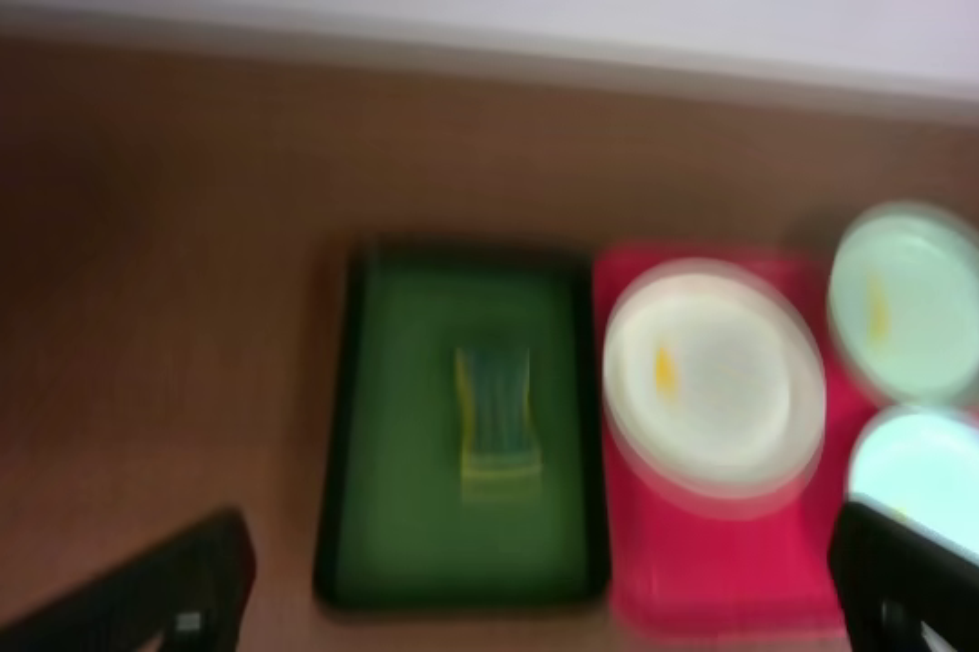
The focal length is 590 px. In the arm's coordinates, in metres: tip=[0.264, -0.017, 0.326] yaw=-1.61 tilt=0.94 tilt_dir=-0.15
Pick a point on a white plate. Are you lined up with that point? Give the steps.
White plate: at (715, 388)
Where the gripper would land if lowered vertically: (464, 603)
Gap right in the image ≈ 0.196 m
Gap up in the image ≈ 0.164 m
Image right, in the arm's axes = (cos(yaw), sin(yaw)) = (cos(-1.61), sin(-1.61)) = (-0.039, -0.999)
Image up, in the arm's axes = (-sin(yaw), cos(yaw)) = (0.999, -0.039)
Move = gap right * image right + gap up * image up = 0.196 * (-0.039, -0.999) + 0.164 * (0.999, -0.039) = (0.156, -0.202) m
New position = tip + move = (0.264, -0.017) + (0.156, -0.202) = (0.420, -0.219) m
Distance to move = sqrt(0.156^2 + (-0.202)^2) = 0.255 m
Lined up (within 0.02 m)? 0.255 >= 0.02, so no
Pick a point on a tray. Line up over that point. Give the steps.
Tray: at (428, 549)
Where the gripper would land if lowered vertically: (464, 603)
Gap right in the image ≈ -0.026 m
Gap up in the image ≈ 0.033 m
Image right, in the arm's axes = (cos(yaw), sin(yaw)) = (cos(-1.61), sin(-1.61)) = (-0.039, -0.999)
Image up, in the arm's axes = (-sin(yaw), cos(yaw)) = (0.999, -0.039)
Move = gap right * image right + gap up * image up = -0.026 * (-0.039, -0.999) + 0.033 * (0.999, -0.039) = (0.034, 0.025) m
New position = tip + move = (0.264, -0.017) + (0.034, 0.025) = (0.298, 0.008) m
Distance to move = sqrt(0.034^2 + 0.025^2) = 0.042 m
Lined up already (within 0.02 m)? 0.042 >= 0.02, so no
